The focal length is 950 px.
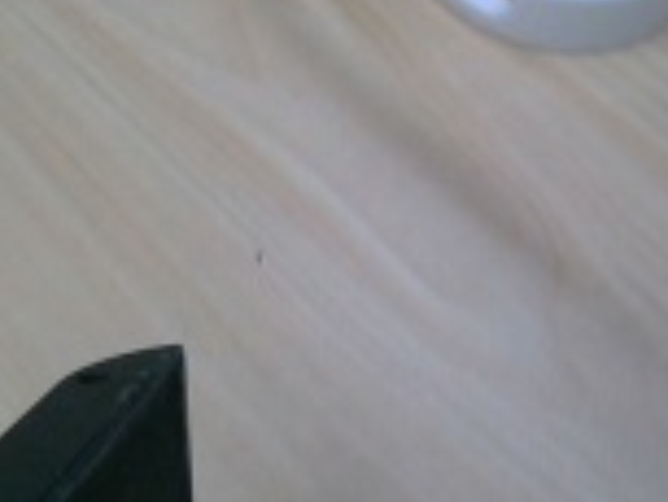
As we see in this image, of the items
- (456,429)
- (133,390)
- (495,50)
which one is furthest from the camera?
(495,50)

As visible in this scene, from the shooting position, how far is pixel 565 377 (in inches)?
6.79

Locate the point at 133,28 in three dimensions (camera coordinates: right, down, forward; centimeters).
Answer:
(-4.5, -5.1, 22.9)

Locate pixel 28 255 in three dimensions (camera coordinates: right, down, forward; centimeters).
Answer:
(-5.9, 0.1, 19.4)

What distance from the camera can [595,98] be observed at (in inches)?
8.31

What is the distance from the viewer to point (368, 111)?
8.33 inches

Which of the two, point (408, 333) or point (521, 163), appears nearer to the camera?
point (408, 333)

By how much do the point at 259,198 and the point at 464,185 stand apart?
4.2 cm

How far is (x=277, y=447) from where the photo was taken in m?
0.17

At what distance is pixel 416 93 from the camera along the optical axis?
21.4cm

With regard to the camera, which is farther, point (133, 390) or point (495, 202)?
point (495, 202)

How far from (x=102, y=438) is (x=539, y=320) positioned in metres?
0.12

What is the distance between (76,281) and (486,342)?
80 mm

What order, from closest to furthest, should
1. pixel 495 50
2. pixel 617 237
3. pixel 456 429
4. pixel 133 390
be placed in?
pixel 133 390 < pixel 456 429 < pixel 617 237 < pixel 495 50

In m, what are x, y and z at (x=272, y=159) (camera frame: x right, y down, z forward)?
(-0.012, -0.019, 0.205)

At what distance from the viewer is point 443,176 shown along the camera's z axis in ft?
0.66

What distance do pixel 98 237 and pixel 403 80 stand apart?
0.07 metres

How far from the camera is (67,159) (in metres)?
0.21

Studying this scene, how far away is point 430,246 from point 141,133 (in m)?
0.07

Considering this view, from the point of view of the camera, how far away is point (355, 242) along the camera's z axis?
0.630 feet

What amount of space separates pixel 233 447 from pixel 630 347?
7.6 centimetres

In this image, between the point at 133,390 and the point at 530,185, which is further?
the point at 530,185

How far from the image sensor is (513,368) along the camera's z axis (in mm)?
174
